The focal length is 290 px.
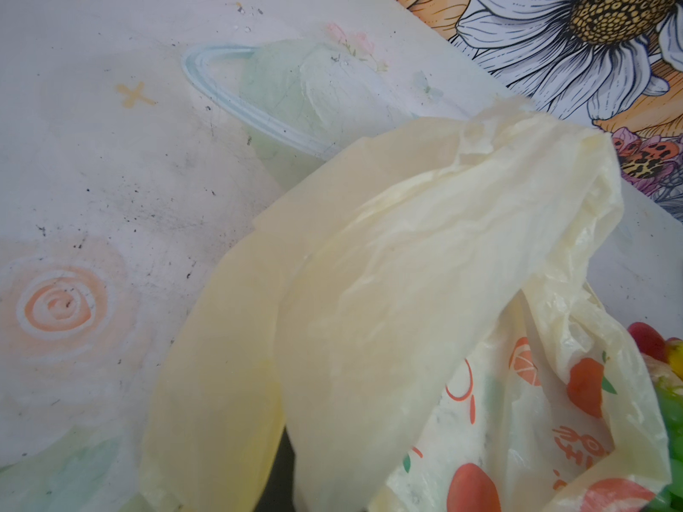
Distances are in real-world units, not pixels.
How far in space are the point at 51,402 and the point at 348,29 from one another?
0.391 m

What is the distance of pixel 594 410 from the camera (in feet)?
0.796

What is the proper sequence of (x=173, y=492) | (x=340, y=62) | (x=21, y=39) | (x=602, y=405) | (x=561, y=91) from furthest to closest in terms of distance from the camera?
(x=561, y=91) → (x=340, y=62) → (x=602, y=405) → (x=21, y=39) → (x=173, y=492)

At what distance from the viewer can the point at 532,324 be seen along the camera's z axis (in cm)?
24.0

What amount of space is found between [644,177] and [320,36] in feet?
2.214

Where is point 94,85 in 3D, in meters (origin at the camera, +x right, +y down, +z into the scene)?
(-0.159, -0.103, 0.166)

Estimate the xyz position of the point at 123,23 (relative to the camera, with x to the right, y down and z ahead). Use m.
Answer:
(-0.159, -0.159, 0.189)

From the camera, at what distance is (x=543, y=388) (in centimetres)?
24.4

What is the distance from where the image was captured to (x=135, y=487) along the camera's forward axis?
0.413 ft

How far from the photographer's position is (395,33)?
369mm

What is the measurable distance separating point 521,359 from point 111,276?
29.1 centimetres

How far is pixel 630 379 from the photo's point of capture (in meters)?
0.214

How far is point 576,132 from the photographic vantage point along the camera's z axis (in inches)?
6.32

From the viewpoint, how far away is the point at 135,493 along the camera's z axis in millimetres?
125

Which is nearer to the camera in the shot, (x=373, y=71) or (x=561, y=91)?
(x=373, y=71)

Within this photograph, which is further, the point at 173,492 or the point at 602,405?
the point at 602,405

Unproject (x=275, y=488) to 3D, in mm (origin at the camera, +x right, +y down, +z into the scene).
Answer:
(-15, 48, 63)

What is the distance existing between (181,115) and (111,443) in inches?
7.35

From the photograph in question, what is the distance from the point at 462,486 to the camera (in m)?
0.212

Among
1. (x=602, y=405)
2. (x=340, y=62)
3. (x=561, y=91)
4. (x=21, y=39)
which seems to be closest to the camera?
(x=21, y=39)

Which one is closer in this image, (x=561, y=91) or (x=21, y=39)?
(x=21, y=39)

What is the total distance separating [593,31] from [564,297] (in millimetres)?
403

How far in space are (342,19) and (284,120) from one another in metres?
0.176
